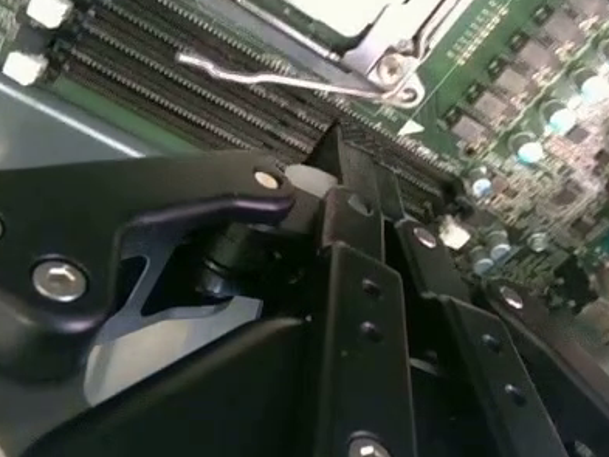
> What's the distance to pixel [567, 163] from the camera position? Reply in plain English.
It's about 8.6 inches away.
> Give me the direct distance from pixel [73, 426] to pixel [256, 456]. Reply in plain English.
Somewhere around 0.8 inches.
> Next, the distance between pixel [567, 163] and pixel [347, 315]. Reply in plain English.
About 6.4 inches apart.
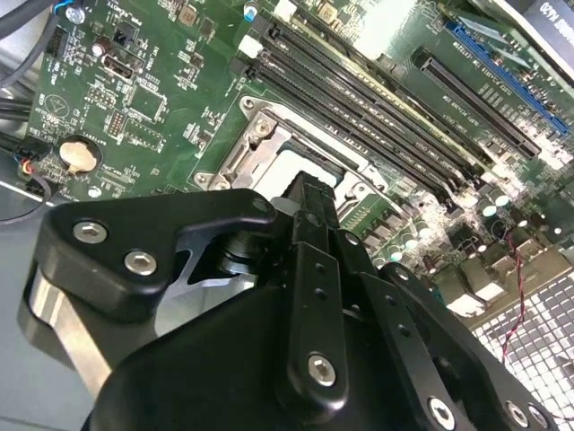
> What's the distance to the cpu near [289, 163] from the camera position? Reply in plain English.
It's about 8.0 inches away.
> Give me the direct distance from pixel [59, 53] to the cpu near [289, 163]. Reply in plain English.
Somewhere around 5.0 inches.
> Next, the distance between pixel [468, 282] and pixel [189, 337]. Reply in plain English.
About 9.3 inches apart.
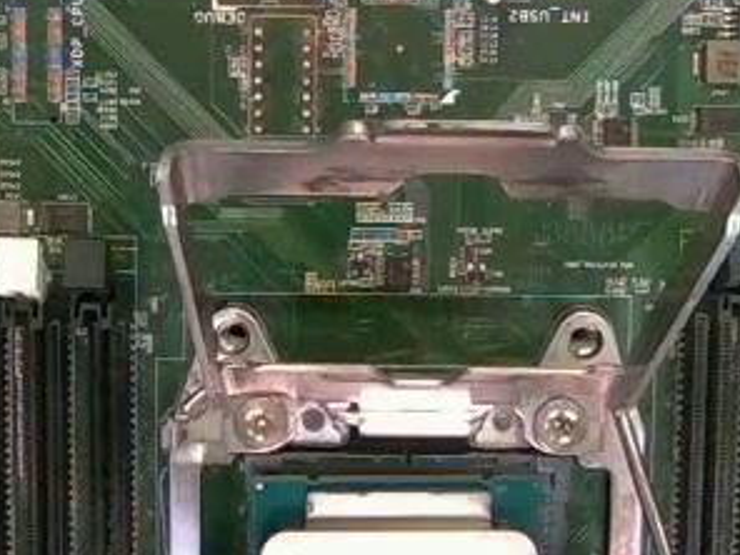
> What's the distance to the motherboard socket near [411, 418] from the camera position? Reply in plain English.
It's about 6.2 inches away.
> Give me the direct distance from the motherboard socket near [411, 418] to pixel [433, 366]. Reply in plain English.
Somewhere around 0.4 inches.
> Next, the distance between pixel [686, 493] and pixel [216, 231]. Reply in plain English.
About 3.4 inches apart.
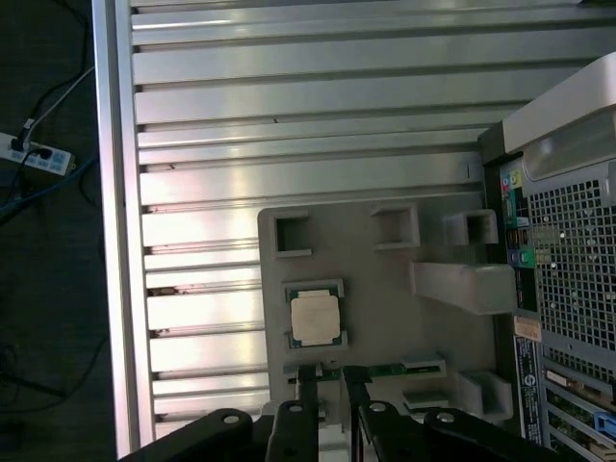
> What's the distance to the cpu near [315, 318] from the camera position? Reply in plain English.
It's about 13.5 inches away.
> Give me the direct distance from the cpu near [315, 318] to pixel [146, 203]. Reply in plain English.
Somewhere around 7.6 inches.
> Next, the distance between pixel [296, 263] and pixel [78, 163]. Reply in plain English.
About 43.1 inches apart.
